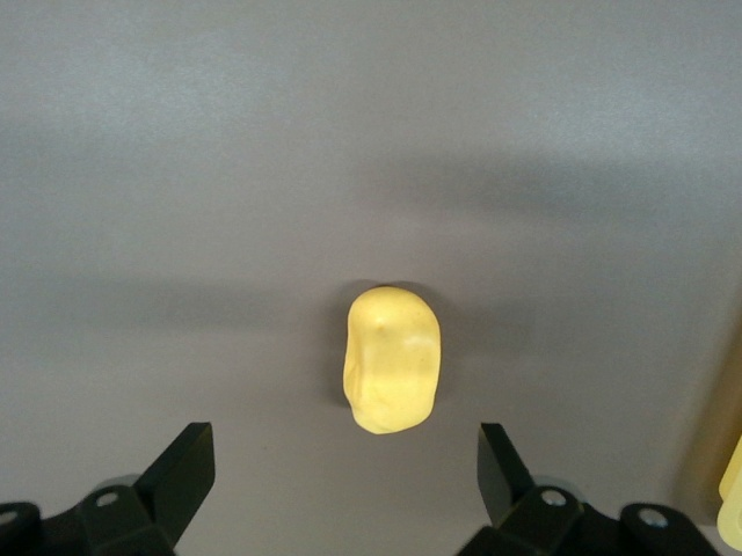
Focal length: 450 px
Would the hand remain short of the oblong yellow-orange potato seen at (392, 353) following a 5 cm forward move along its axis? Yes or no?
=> yes
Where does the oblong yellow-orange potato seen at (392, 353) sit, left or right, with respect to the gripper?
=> Going by the photo, right.
